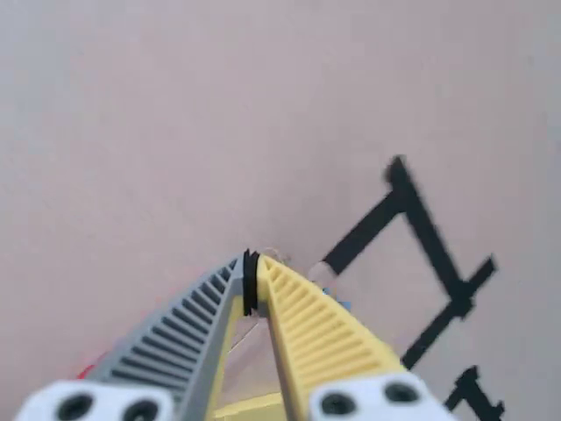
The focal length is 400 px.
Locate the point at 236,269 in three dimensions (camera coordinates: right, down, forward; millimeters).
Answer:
(-10, 19, 115)

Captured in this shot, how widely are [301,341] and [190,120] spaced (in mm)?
141

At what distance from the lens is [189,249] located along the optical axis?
0.697ft

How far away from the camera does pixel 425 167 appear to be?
10.82 inches

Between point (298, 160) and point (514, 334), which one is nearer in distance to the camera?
point (298, 160)

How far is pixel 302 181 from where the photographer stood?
23.5 cm

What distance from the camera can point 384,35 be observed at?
23.8 cm

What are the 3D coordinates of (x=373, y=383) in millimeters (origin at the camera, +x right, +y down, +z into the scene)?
(19, 33, 75)

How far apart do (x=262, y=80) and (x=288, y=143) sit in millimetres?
37

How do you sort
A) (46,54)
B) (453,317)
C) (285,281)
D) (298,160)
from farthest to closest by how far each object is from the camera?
(453,317) > (298,160) > (46,54) > (285,281)

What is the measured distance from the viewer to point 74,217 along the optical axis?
185mm

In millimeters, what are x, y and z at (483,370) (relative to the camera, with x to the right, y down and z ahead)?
(186, 145, 351)

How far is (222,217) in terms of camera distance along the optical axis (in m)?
0.22

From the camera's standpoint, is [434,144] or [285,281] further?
[434,144]

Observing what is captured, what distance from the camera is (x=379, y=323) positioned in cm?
28.5

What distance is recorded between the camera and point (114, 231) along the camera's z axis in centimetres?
19.4

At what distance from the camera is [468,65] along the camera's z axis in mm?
271

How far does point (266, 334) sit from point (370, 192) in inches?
4.35

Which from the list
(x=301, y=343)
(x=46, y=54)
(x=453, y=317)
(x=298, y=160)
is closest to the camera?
(x=301, y=343)

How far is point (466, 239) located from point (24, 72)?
0.30 m

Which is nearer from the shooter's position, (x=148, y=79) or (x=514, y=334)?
(x=148, y=79)

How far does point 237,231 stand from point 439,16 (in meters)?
0.19

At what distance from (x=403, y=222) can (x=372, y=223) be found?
0.03 m
